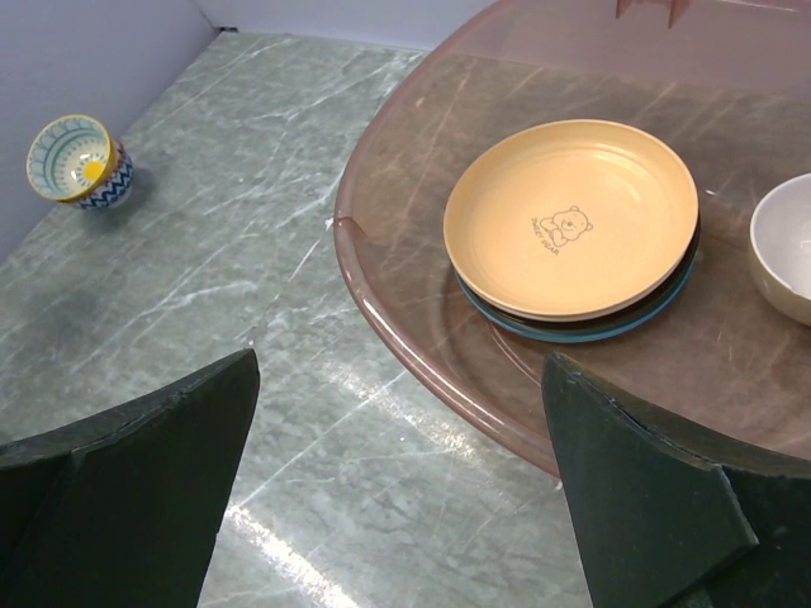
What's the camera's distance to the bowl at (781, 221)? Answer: Roughly 35.1cm
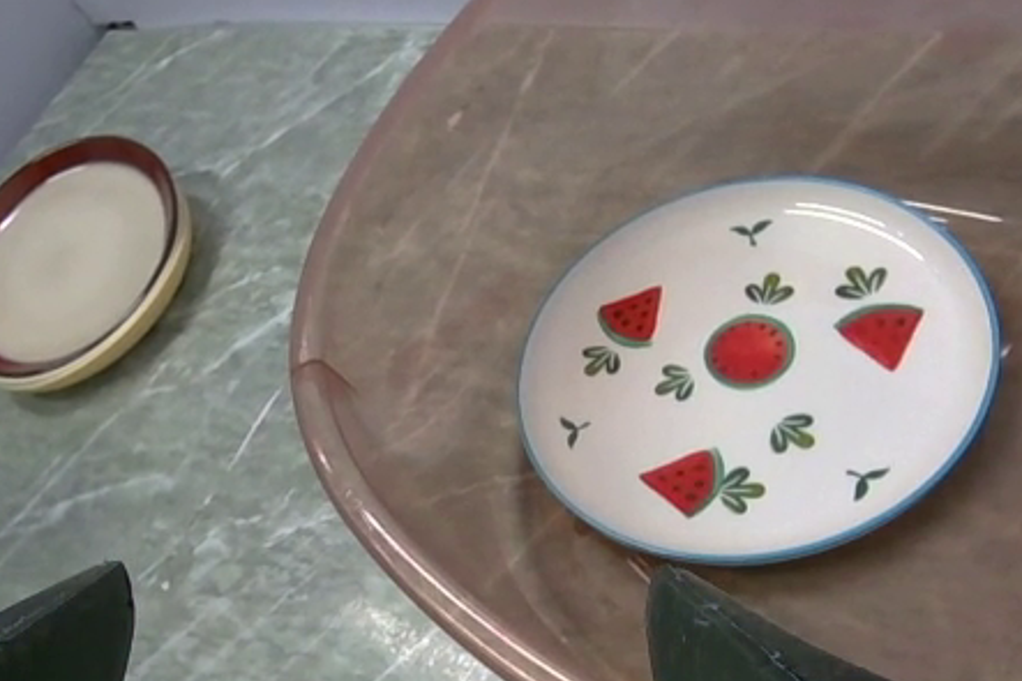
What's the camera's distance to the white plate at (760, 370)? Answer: Roughly 41.3cm
